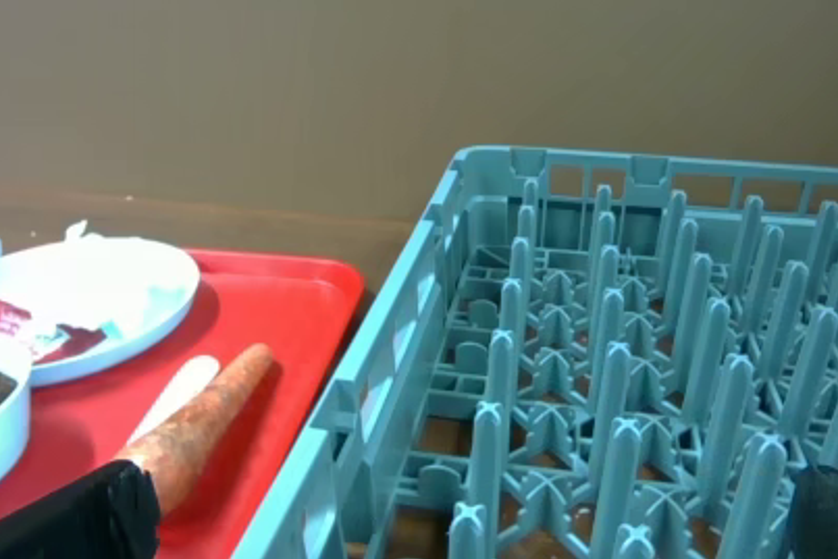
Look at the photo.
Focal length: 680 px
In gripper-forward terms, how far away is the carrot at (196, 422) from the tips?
about 7.8 in
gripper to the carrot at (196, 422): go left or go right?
left
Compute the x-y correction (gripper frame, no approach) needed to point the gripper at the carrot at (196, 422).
5.5 in left and 5.9 in down
